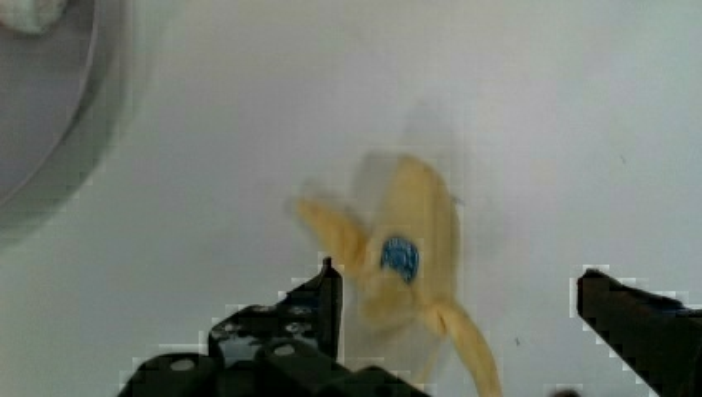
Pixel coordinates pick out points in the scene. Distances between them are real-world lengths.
How distant is pixel <653, 325> from pixel <634, 349>?
1.2 cm
Give me the depth of pixel <634, 349>.
13.9 cm
What distance separates pixel <272, 373> from pixel <227, 359>?
1.4 cm
